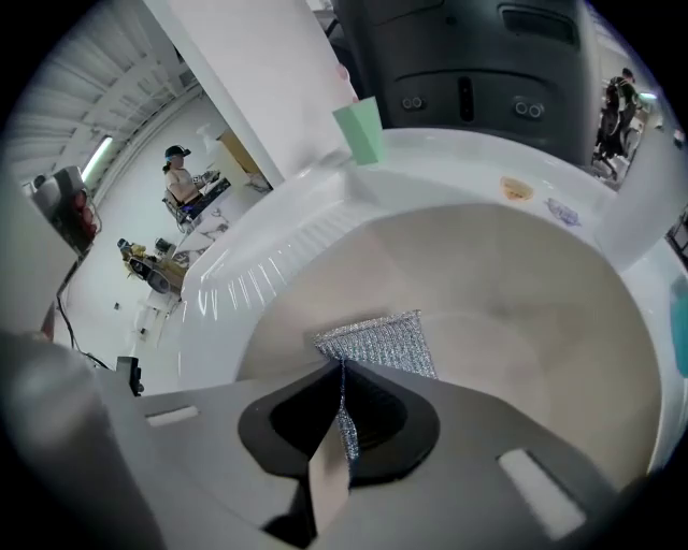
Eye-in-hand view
**Question:** Which is the closer of the two, the surface at (229, 152) or the surface at (436, 225)?
**Answer:** surface at (436, 225)

**Question:** In terms of distance to the camera, which is greater: the surface at (340, 132) or the surface at (443, 358)?
**Answer:** surface at (340, 132)

**Question:** Depth estimate for the surface at (393, 155), please. [centimeters]
**Answer:** 21.9

**Question:** hey which is further back, the surface at (380, 161) or the surface at (326, 183)
**Answer:** surface at (326, 183)

**Question:** For the log: distance between the surface at (229, 152) and the surface at (380, 161)? [centimeters]
**Answer:** 57.2

**Question:** Please estimate how far the surface at (436, 225) lies from the surface at (443, 358). [centimeters]
**Answer:** 12.5

